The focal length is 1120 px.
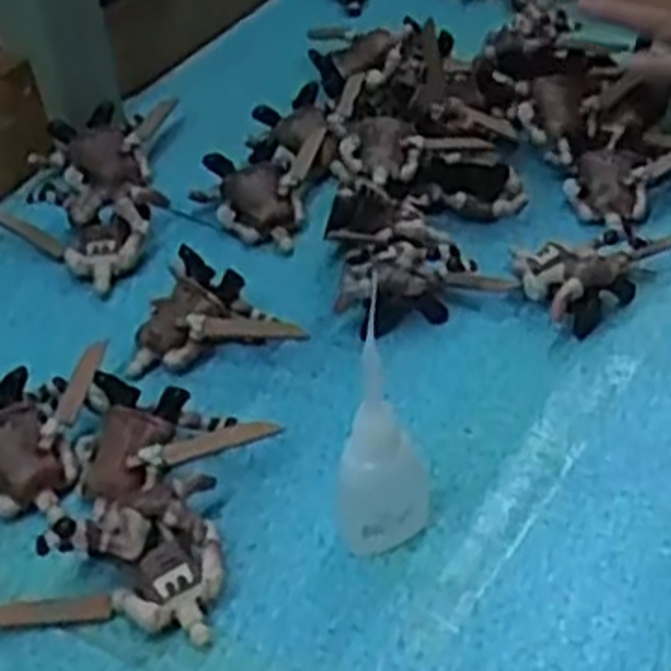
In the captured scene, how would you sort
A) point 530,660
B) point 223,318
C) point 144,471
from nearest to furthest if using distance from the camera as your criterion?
point 530,660 < point 144,471 < point 223,318

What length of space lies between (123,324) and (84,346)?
0.067 ft

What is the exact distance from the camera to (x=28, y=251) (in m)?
0.559

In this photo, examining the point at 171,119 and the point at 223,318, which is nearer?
the point at 223,318

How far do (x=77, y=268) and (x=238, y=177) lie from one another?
90 mm

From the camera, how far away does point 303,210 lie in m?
0.559

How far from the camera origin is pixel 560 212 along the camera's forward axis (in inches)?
22.03

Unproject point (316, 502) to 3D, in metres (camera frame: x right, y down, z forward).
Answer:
(-0.007, 0.064, 0.442)

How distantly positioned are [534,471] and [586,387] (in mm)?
53

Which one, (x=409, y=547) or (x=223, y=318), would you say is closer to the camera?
(x=409, y=547)

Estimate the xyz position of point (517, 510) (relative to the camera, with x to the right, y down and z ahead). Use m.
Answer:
(0.069, 0.066, 0.430)

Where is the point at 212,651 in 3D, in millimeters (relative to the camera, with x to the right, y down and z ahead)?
(-41, 107, 398)

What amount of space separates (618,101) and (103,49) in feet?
0.910

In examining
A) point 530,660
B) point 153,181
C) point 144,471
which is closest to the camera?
point 530,660

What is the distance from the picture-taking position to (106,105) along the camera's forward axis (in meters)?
0.608

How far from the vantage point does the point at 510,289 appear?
508 millimetres

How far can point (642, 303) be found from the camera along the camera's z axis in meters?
0.510

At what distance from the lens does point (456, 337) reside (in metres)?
0.505

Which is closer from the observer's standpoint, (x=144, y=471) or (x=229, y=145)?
(x=144, y=471)

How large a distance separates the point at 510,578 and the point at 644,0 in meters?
0.302

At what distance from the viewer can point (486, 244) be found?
1.797 ft

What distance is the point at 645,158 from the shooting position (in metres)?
0.556

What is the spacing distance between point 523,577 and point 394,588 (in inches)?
1.83
